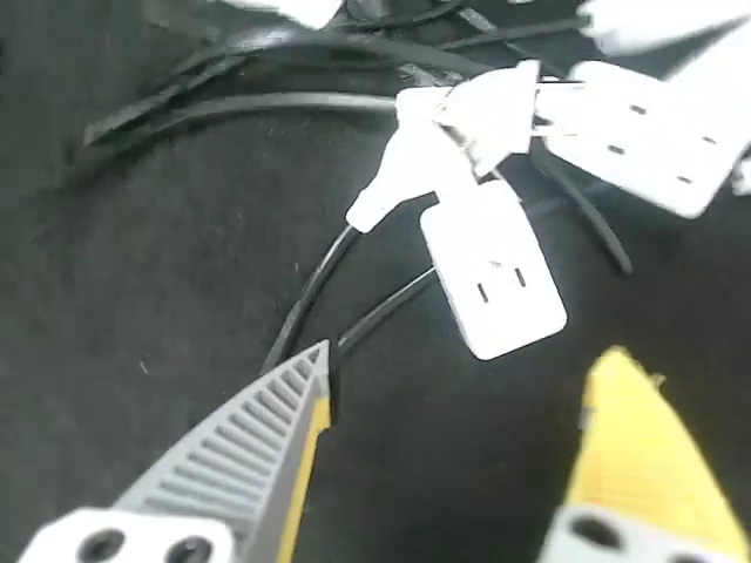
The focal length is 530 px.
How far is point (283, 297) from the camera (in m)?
0.181
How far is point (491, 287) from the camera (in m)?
0.152
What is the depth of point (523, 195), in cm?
18.7
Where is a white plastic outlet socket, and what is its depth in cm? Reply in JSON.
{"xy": [665, 147], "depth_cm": 16.4}
